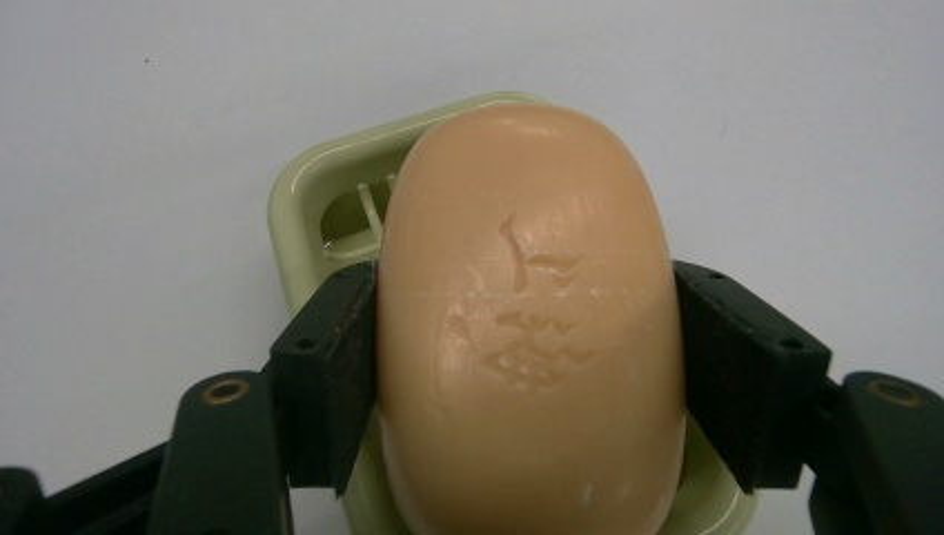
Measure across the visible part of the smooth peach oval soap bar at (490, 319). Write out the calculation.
Real size ~ 5.1 cm
Edges: (379, 319), (677, 319)
Size in pixels = 677 - 379 = 298 px
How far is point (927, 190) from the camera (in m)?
0.161
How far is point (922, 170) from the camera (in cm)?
16.4
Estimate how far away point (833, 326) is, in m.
0.142
